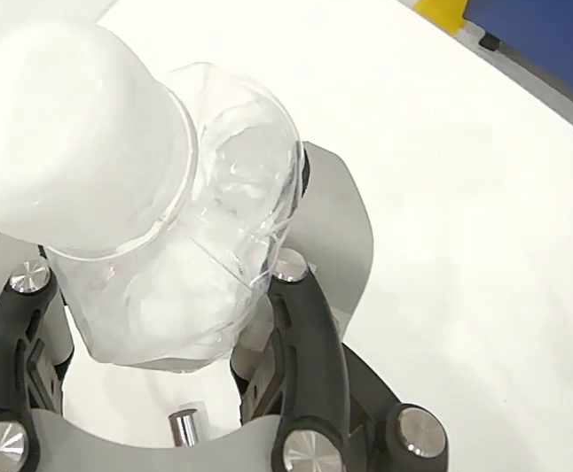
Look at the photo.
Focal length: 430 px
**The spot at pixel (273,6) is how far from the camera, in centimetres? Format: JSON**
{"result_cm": 24.1}

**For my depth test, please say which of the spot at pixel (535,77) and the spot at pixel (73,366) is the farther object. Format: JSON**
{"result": "spot at pixel (535,77)"}

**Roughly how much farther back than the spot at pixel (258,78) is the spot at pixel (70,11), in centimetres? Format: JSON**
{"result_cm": 79.7}

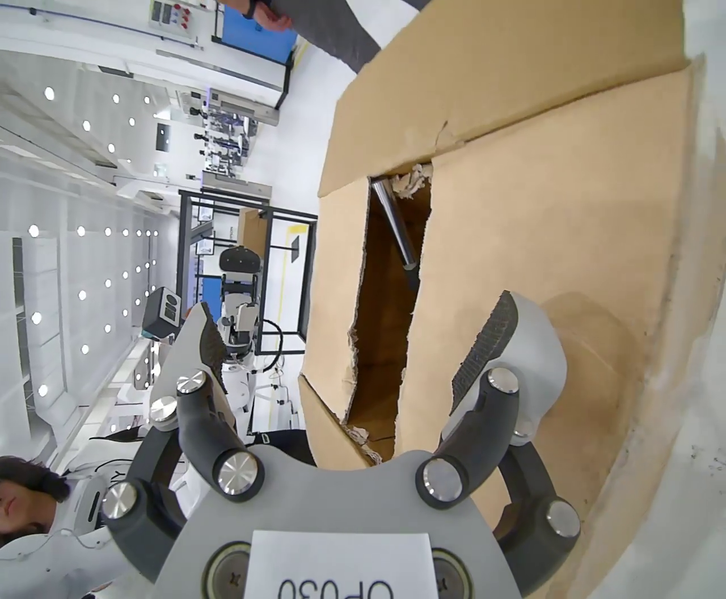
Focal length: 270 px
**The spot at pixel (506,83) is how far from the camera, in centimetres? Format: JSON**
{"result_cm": 11.8}

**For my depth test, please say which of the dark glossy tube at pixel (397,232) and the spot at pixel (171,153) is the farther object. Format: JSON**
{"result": "spot at pixel (171,153)"}

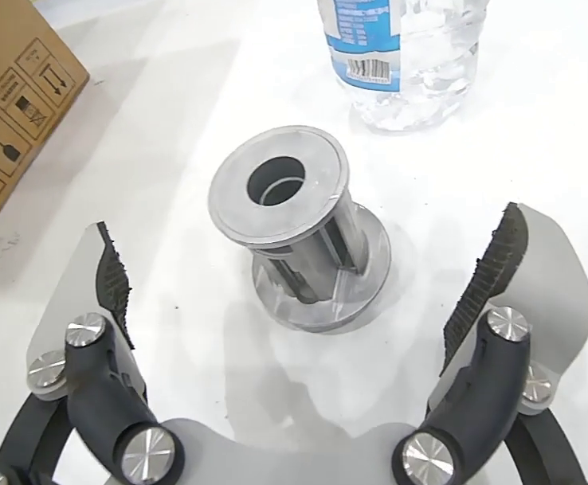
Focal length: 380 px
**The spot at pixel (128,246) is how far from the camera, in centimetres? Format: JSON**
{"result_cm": 22.5}

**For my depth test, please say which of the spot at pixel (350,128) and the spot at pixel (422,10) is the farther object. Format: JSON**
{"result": "spot at pixel (350,128)"}

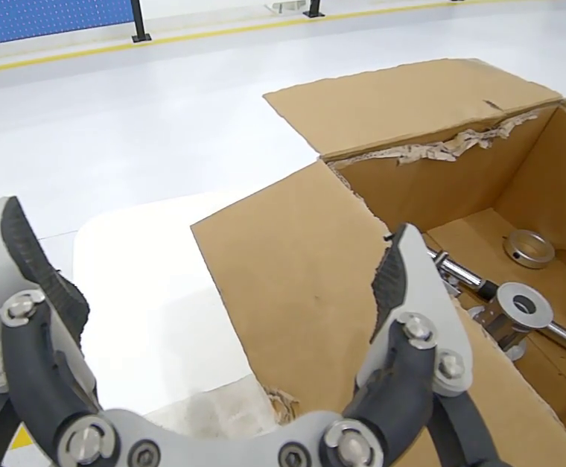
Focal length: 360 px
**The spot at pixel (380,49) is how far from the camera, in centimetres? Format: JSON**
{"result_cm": 252.4}

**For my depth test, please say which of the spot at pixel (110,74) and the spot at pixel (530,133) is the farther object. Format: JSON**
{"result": "spot at pixel (110,74)"}

